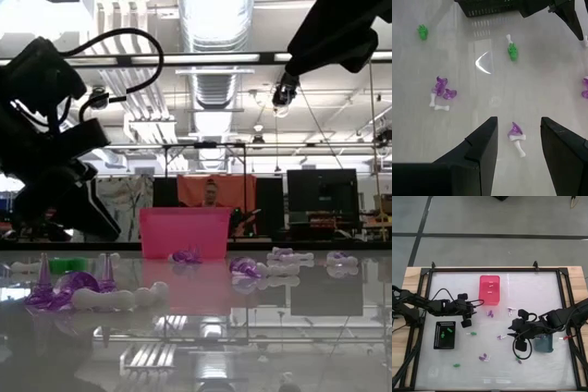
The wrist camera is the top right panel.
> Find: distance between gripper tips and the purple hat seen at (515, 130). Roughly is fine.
Roughly 17 cm
